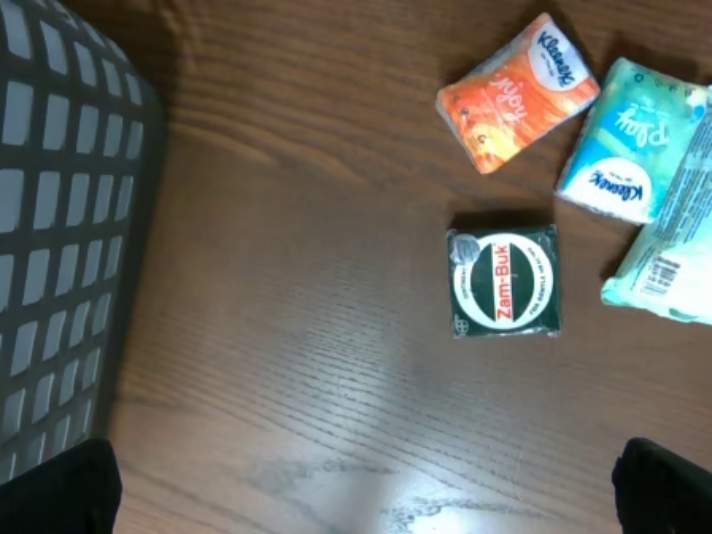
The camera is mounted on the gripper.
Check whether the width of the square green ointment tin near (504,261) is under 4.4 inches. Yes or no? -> Yes.
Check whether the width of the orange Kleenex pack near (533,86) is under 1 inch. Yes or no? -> No.
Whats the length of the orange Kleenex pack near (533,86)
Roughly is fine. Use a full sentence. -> The overall length of the orange Kleenex pack near (533,86) works out to 3 inches.
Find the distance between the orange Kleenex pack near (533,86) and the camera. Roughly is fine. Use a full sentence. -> The orange Kleenex pack near (533,86) appears at a camera distance of 11 inches.
